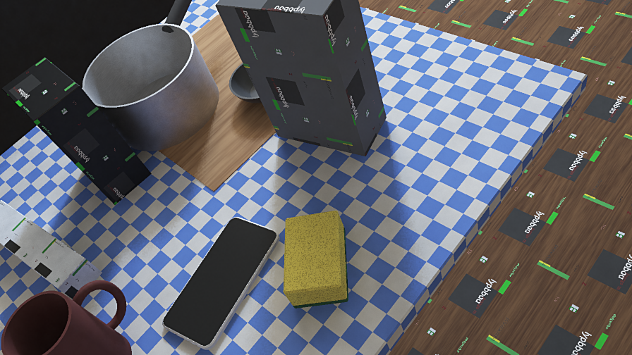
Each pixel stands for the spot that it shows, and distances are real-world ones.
<question>Compute the norm of the vector from point <79, 286> to point <70, 339>. Answer in a sentence.</question>
<answer>They're about 16.0 centimetres apart.</answer>
<question>Give me the depth of the box at <44, 252>. Tell me briefly.</question>
<answer>Roughly 68.4 centimetres from the viewpoint.</answer>
<question>Farther one, the phone at <221, 282> or point <563, 304>? Answer in a sentence.</question>
<answer>Point <563, 304> is further away.</answer>
